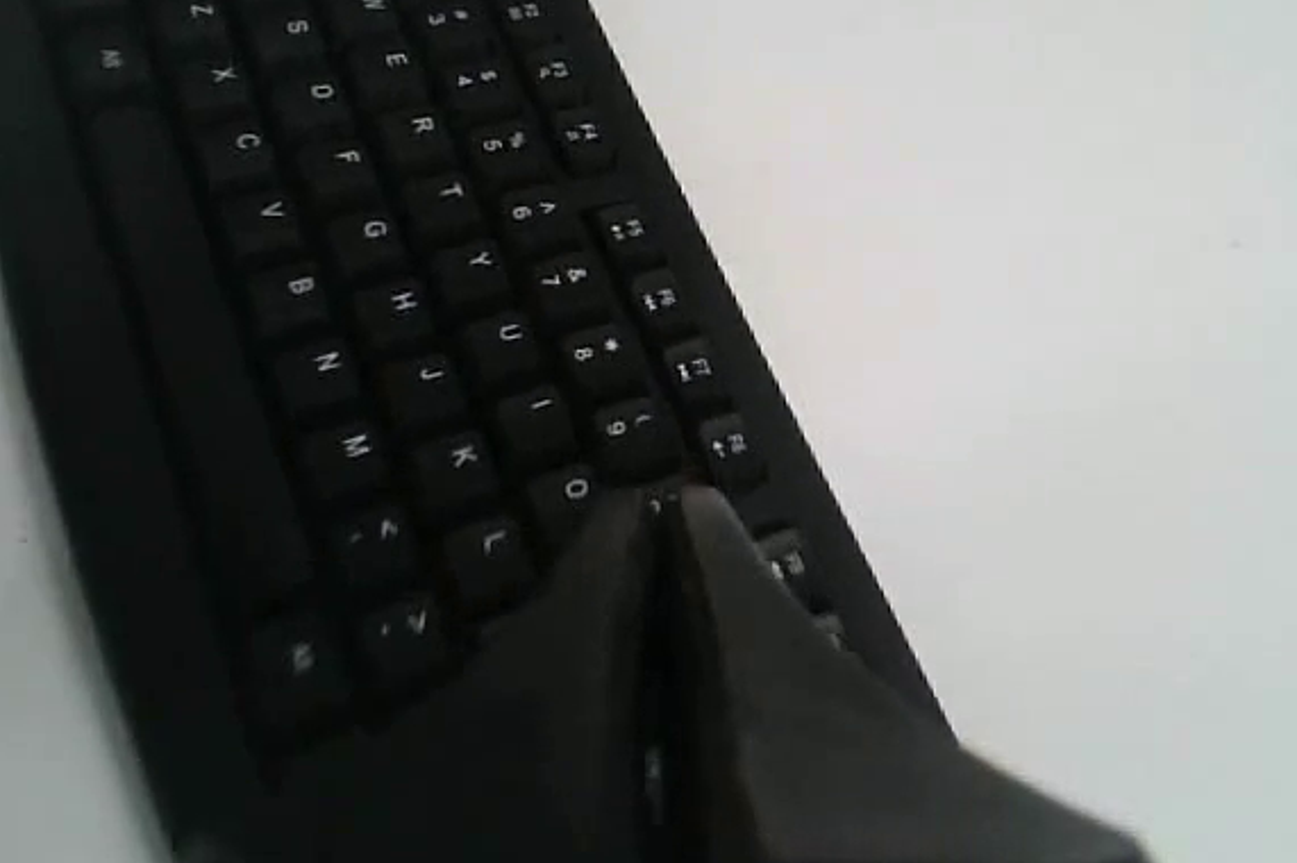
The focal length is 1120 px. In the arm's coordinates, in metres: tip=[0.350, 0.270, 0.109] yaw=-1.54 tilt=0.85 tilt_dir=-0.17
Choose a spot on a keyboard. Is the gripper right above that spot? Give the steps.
Keyboard: pixel (364, 287)
Spot straight below the gripper: (500, 750)
Offset right in the picture ≈ -0.037 m
Offset up in the picture ≈ 0.089 m
Picture right, in the arm's axes = (cos(yaw), sin(yaw)) = (cos(-1.54), sin(-1.54)) = (0.031, -1.000)
Picture up, in the arm's axes = (-sin(yaw), cos(yaw)) = (1.000, 0.031)
Move = offset right × picture right + offset up × picture up = -0.037 × (0.031, -1.000) + 0.089 × (1.000, 0.031) = (0.088, 0.040) m
Target = tip + move = (0.350, 0.270) + (0.088, 0.040) = (0.438, 0.310) m
Distance to move = √(0.088² + 0.040²) = 0.097 m
Lined up (within 0.02 m)? 0.097 ≥ 0.02, so no
